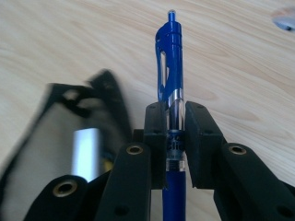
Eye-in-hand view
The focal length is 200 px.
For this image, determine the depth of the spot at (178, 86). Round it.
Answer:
11 centimetres
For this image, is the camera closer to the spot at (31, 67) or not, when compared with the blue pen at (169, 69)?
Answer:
No
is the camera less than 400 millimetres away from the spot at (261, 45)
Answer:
Yes
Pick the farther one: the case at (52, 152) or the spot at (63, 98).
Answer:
The case at (52, 152)
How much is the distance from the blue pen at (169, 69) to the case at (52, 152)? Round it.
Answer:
18 centimetres
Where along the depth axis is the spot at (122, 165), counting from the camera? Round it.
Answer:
6 centimetres
